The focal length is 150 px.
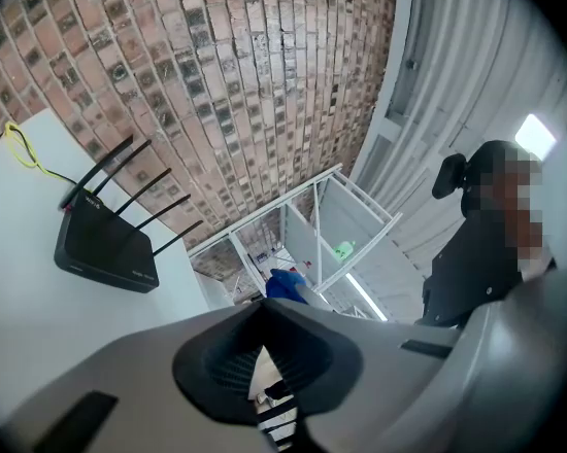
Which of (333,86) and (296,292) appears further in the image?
(333,86)

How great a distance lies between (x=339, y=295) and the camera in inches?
162.77

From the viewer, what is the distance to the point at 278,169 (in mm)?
875

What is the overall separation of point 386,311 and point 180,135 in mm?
4996

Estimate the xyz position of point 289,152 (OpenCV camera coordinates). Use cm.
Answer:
(3.8, -41.5, 82.5)

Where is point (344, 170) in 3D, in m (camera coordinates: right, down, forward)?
(0.622, -0.556, 1.472)

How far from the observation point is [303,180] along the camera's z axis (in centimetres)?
114.4

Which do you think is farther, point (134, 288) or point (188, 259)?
point (188, 259)

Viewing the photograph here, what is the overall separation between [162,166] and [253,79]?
1.505 feet

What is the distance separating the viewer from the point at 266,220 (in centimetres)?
125.0

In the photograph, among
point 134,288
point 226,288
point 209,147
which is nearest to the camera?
point 134,288

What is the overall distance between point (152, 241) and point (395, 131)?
1.93m

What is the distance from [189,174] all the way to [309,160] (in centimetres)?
76.1

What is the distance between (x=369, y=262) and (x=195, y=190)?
363.3cm

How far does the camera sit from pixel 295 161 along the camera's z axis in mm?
914

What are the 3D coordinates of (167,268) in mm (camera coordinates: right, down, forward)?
(-424, 160, 473)

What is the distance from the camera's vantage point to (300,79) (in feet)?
1.68

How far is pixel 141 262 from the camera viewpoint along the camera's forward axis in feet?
0.95

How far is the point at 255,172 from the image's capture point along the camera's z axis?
30.70 inches

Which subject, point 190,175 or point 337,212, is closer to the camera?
point 190,175

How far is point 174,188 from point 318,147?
873 millimetres

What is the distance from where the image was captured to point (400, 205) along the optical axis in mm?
1954

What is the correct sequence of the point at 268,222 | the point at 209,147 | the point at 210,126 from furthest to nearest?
the point at 268,222
the point at 209,147
the point at 210,126
